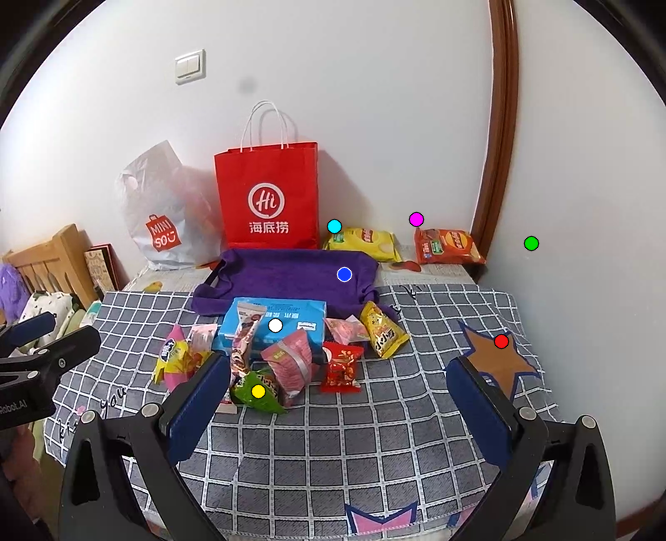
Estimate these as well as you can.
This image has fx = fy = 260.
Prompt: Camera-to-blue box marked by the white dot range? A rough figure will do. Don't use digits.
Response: fourteen inches

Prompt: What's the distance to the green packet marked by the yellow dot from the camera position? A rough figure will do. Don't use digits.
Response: eleven inches

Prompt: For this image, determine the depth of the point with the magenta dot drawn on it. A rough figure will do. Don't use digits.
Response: twenty-seven inches

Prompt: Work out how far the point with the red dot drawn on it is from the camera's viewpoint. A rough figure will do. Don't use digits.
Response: sixteen inches

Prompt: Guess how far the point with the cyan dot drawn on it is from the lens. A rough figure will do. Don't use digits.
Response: twenty-seven inches

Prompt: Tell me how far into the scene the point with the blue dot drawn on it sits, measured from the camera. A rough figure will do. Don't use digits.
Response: twenty-two inches

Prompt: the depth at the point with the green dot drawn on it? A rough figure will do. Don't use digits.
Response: eighteen inches

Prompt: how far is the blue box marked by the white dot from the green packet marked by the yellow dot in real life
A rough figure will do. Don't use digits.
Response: four inches

